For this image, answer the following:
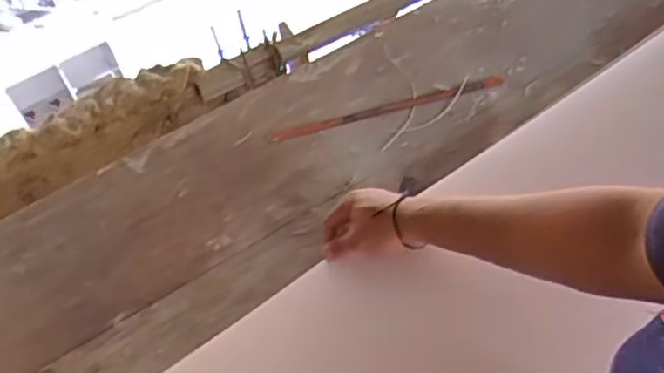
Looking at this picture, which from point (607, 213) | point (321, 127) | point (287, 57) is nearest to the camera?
point (607, 213)

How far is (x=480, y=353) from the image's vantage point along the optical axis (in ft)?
2.24

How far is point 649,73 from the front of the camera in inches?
32.69

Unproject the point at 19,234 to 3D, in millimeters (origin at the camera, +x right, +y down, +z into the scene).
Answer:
(-364, 56, 815)

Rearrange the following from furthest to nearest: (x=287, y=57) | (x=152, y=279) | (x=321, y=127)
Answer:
(x=287, y=57)
(x=321, y=127)
(x=152, y=279)

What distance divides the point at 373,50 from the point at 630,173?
352 millimetres

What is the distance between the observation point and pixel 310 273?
29.09 inches

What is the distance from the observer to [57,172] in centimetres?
121.9

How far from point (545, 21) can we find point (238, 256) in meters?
0.51

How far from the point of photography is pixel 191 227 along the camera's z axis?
799 millimetres

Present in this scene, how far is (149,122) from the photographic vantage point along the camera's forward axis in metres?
1.25

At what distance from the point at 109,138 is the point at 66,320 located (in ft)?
1.75

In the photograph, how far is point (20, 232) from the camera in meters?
0.82

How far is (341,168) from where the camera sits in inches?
32.47

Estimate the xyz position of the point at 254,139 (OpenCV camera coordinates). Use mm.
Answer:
(-95, -59, 865)

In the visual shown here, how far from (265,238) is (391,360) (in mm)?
200

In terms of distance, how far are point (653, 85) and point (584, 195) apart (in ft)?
1.10

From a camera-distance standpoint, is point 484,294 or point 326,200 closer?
point 484,294

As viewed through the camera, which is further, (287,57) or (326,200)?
(287,57)

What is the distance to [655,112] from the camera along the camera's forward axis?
0.79 m

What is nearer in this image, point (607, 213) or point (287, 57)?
point (607, 213)

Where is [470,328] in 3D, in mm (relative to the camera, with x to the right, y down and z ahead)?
(136, 140, 687)

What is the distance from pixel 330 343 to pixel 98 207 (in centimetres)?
33.2
